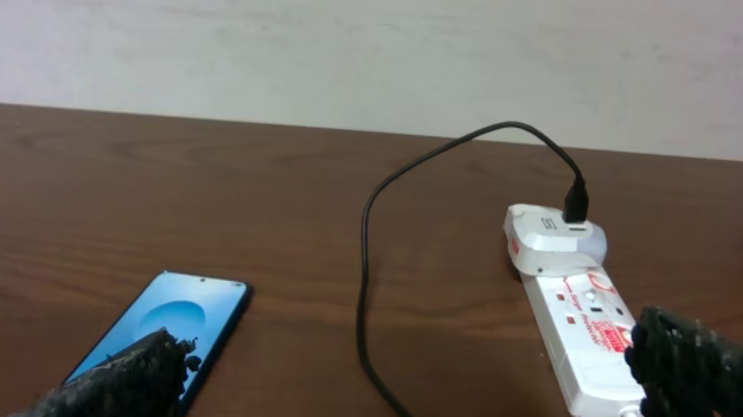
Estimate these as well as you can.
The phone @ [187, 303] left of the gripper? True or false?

True.

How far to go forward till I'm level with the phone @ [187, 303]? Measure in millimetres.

183 mm from the fingertips.

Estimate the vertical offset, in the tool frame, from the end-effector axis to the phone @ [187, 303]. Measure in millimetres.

It's 128 mm down.

